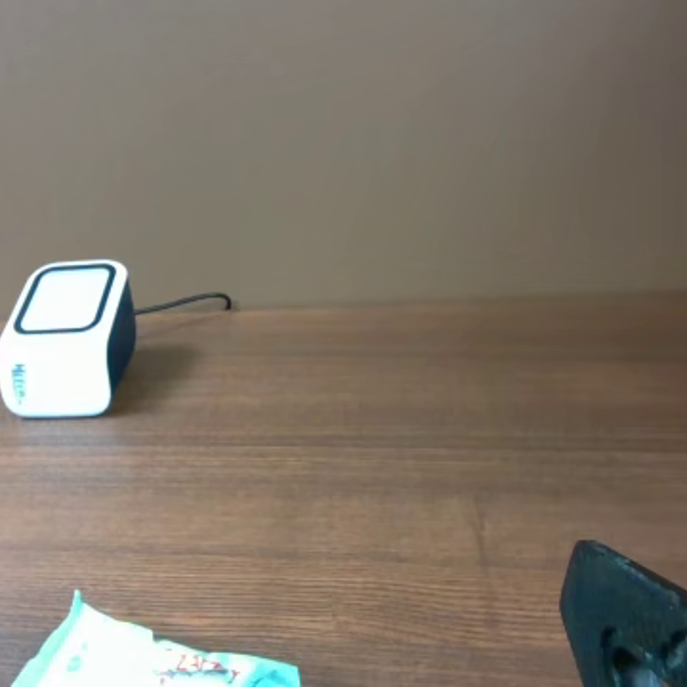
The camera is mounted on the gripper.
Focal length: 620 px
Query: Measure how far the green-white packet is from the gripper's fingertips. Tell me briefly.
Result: Roughly 19.9 centimetres.
